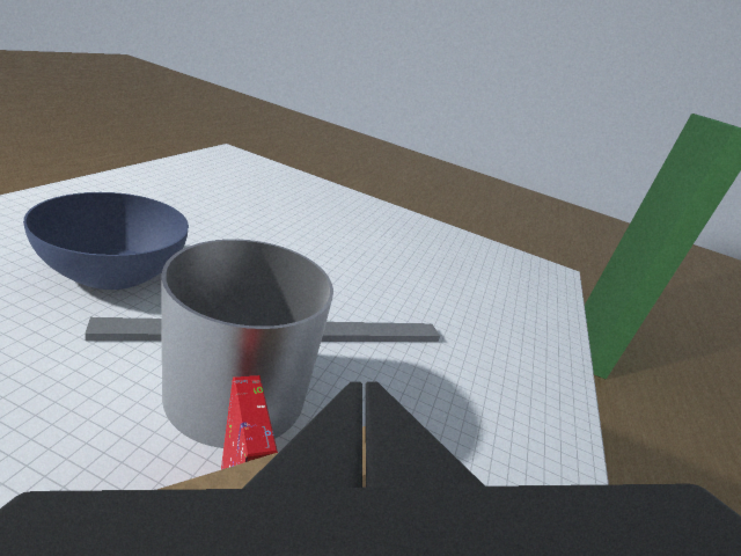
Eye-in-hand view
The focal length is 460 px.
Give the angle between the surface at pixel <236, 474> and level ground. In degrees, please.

0

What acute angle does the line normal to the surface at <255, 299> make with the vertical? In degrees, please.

88

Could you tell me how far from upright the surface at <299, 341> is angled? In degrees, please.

1

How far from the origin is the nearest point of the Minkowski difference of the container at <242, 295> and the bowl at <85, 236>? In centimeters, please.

7

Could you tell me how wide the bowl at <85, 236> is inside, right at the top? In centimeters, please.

12

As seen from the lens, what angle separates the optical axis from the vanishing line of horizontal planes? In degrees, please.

28

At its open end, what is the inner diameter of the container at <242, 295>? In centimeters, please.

10

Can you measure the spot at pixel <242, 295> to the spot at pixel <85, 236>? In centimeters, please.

19

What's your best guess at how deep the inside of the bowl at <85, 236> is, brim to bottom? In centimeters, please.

5

